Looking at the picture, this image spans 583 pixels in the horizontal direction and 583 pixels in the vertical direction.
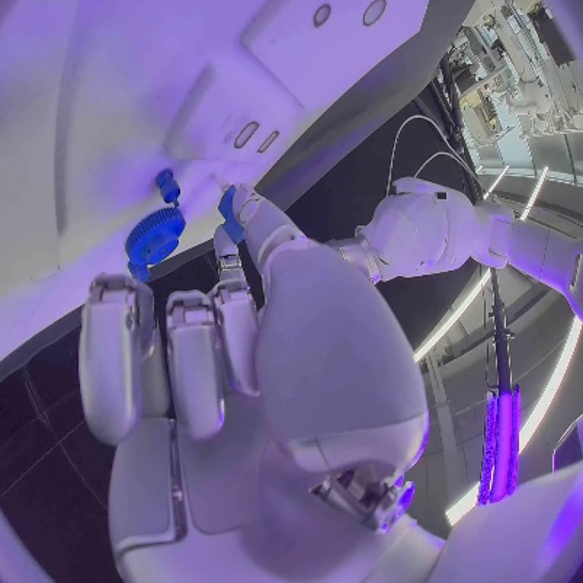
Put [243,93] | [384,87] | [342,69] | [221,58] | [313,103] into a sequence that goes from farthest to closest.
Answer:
[384,87] > [313,103] > [342,69] > [243,93] > [221,58]

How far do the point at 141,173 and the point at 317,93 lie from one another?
0.490 ft

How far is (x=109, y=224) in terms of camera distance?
0.09 meters

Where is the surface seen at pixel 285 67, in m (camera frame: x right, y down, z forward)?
(-0.002, -0.106, 0.086)

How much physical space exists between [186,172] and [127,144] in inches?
2.40

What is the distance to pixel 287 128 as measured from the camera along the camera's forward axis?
0.16 meters

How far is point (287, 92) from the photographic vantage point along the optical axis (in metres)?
0.11

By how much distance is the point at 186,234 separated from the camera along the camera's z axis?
0.22 metres

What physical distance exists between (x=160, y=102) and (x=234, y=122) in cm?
5.5

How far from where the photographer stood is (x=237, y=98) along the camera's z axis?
88 millimetres

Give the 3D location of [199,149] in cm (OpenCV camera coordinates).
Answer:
(-5.8, -7.2, 10.2)

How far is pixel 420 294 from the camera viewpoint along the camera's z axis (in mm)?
1021

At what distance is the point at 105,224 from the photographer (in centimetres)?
9.0

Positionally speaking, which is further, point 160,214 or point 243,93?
point 160,214

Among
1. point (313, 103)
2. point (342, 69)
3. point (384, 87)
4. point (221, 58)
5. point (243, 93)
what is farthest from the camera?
point (384, 87)

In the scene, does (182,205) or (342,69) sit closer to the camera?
(342,69)

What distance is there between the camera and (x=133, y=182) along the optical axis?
0.09 meters

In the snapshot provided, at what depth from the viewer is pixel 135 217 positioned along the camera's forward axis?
11.3 centimetres

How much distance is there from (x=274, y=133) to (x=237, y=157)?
0.122 feet

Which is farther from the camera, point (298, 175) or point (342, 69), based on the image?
point (298, 175)

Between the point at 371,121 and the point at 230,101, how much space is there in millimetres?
390

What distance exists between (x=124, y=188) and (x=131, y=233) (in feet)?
0.17

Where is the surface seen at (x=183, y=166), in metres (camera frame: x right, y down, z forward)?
(-0.076, -0.070, 0.113)
